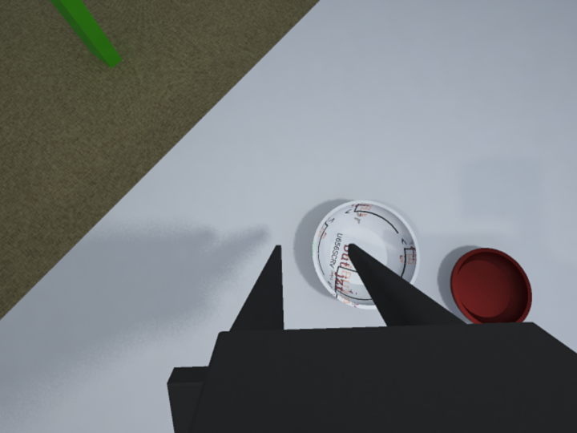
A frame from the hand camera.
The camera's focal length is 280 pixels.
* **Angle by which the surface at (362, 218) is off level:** 39°
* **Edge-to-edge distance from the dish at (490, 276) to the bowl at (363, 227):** 1.6 inches
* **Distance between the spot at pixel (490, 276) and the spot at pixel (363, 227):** 5.4 inches
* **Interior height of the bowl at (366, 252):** 1.0 inches
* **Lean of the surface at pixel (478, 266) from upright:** 90°
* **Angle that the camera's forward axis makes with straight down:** 14°
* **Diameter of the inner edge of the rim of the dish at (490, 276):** 2.8 inches
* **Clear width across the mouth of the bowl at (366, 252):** 3.7 inches
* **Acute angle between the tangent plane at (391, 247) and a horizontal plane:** 35°
